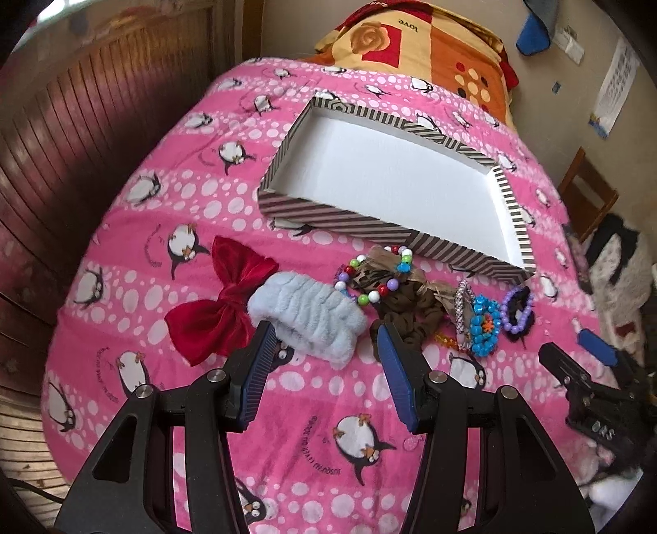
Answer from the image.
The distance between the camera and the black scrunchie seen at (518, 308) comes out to 249 millimeters.
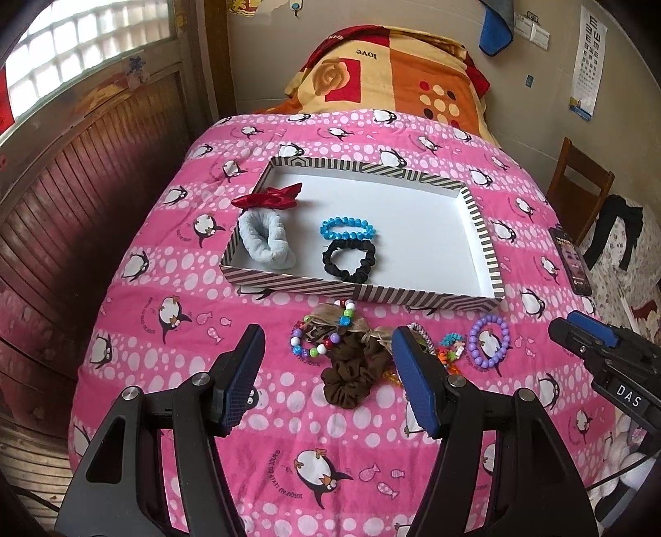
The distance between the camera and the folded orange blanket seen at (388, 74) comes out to 498 millimeters.
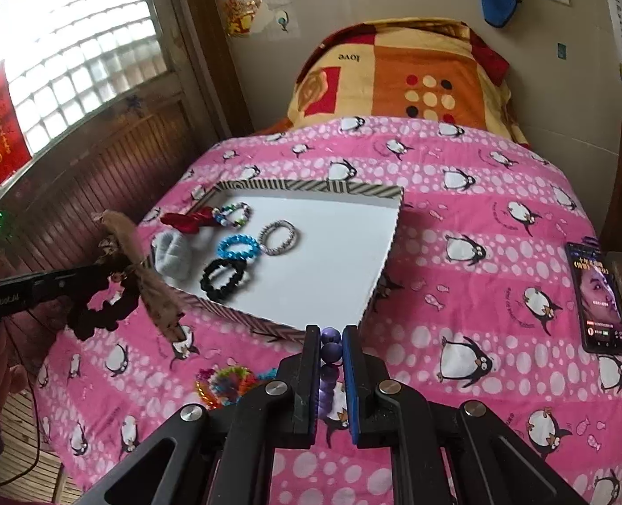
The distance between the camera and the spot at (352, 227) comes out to 360 millimeters.
